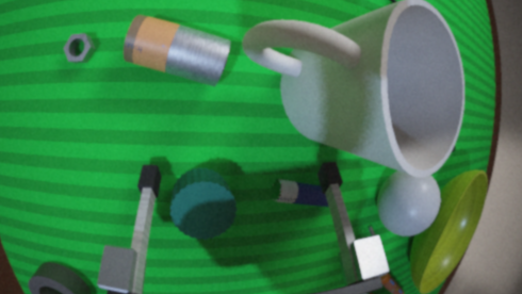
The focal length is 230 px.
Right now, the mug is 8.0 centimeters from the gripper tips.
Measured at the fingertips, my distance to the roll of tape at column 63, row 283 is 15.7 centimeters.
The distance from the fingertips to the battery at column 298, row 193 is 4.1 centimeters.
Along the gripper's pointing direction, the battery at column 176, row 49 lies ahead of the fingertips by 2.3 centimeters.
For alignment with the cap, the direction of travel is left.
The nut lies roughly 12.4 centimeters from the fingertips.
The arm's lateral step to align the jaws with the ball is 12.0 centimeters to the right.
